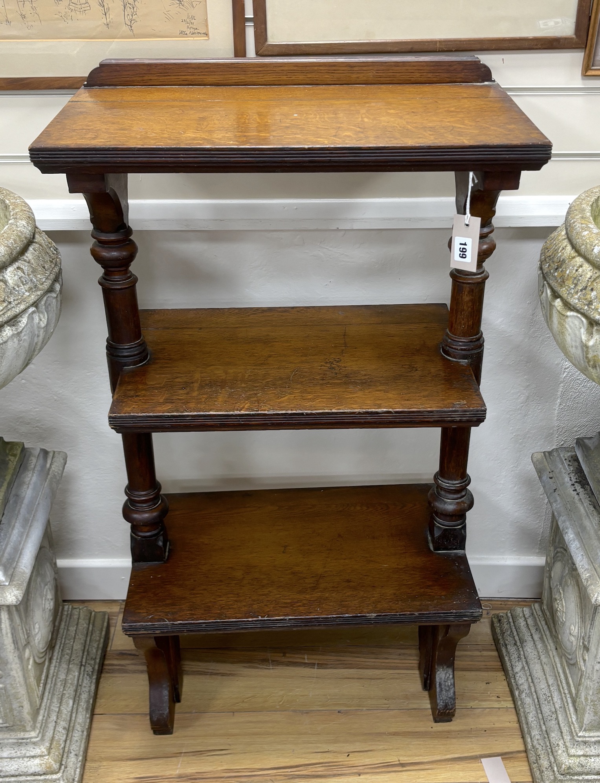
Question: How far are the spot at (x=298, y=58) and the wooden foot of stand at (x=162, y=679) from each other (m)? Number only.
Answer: 1.13

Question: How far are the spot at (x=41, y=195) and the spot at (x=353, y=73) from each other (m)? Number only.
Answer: 0.59

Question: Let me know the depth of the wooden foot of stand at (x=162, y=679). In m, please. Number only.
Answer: 2.23

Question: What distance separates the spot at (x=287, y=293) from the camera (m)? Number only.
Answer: 2.23

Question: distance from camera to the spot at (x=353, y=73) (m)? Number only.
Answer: 1.95

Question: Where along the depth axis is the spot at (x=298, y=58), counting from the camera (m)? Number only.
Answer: 1.98

